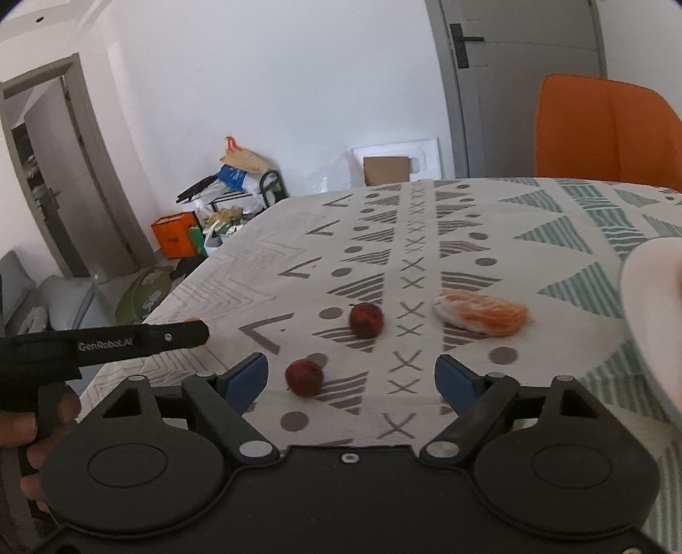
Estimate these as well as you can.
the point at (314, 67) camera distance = 137.5 centimeters.
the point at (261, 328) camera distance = 25.1 centimeters.
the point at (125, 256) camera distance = 228.5 centimeters.
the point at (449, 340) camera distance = 20.2 centimeters.
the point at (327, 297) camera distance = 26.6 centimeters.
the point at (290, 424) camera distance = 17.7 centimeters.
